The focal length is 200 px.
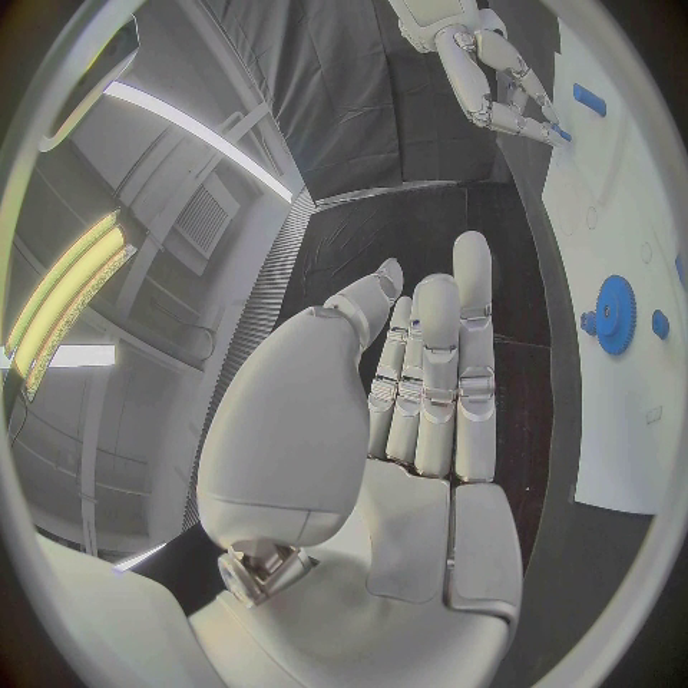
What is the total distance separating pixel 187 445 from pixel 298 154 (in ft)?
5.915

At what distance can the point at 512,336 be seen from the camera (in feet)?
1.952

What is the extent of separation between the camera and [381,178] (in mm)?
1052

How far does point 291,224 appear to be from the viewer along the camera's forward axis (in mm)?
1369

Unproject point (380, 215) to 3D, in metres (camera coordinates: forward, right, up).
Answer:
(1.026, 0.199, 0.604)

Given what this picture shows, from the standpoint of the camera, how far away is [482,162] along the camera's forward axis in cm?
77.3

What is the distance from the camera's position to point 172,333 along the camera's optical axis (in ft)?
3.676

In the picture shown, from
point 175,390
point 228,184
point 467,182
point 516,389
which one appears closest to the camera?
point 516,389

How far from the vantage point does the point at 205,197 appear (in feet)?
3.940

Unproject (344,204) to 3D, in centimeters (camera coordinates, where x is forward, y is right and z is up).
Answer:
(119.0, -1.1, 76.8)

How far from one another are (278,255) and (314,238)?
30.1 centimetres

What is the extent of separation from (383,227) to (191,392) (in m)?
1.609

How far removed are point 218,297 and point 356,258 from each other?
45.43 inches

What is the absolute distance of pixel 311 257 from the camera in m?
1.118

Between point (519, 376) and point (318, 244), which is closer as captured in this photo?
point (519, 376)

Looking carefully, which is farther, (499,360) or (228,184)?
(228,184)

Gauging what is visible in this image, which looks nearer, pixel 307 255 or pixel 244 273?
pixel 307 255

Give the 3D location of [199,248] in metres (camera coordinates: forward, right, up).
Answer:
(1.273, -1.217, 0.645)

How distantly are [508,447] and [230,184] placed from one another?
2386 mm

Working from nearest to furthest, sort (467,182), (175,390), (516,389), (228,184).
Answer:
1. (516,389)
2. (467,182)
3. (175,390)
4. (228,184)

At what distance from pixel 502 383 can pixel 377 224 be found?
88.3cm

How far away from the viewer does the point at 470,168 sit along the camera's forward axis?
32.66 inches

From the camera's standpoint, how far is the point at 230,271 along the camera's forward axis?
142.9 cm
